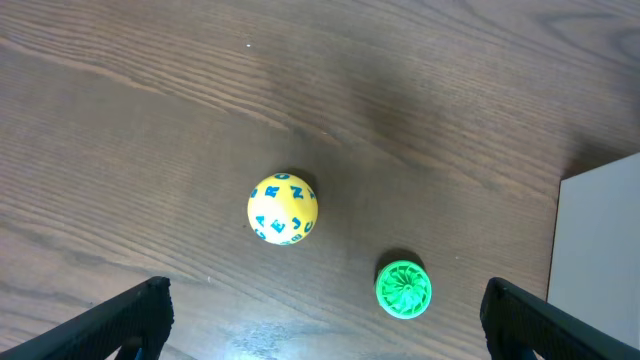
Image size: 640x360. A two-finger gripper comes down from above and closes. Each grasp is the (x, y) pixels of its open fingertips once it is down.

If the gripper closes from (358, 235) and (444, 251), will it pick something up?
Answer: No

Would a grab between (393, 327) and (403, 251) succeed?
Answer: Yes

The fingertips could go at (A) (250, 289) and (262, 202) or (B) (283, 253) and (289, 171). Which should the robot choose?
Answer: B

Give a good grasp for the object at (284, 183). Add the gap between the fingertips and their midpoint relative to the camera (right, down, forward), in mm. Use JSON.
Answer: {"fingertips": [[243, 232], [322, 190]], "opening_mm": 85, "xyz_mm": [-36, 29, 309]}

